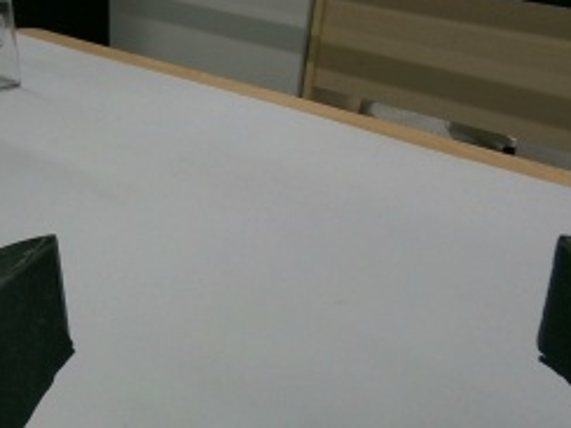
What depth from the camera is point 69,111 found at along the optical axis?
39.5cm

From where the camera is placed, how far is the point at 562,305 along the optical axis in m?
0.091

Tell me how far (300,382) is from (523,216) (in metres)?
0.212

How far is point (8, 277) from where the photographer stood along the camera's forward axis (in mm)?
73

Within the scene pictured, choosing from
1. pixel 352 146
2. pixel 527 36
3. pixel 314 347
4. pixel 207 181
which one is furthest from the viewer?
pixel 527 36

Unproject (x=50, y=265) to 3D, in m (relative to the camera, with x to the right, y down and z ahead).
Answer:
(-0.040, 0.009, 0.084)

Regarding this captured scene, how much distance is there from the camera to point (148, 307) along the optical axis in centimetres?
21.8

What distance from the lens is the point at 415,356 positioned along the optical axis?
0.214 meters

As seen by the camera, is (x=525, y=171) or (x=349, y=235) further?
(x=525, y=171)

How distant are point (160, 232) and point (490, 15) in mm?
1263

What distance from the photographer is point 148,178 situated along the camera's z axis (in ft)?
1.039

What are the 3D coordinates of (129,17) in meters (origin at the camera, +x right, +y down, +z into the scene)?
(-0.533, -0.672, 1.716)

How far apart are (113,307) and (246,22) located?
4.798 feet

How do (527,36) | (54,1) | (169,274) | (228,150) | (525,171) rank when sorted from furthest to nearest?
1. (54,1)
2. (527,36)
3. (525,171)
4. (228,150)
5. (169,274)

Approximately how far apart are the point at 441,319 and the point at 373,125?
11.85 inches

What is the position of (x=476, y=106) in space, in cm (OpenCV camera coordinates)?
(50.6, -28.7, 139.1)

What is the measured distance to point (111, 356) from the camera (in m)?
0.193

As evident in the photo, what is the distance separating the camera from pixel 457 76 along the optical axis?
1.376 m

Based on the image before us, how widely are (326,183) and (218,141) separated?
9.1 cm

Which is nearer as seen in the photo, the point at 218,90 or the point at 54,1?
the point at 218,90

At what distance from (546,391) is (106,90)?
40.1cm

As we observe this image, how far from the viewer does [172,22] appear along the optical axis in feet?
5.419
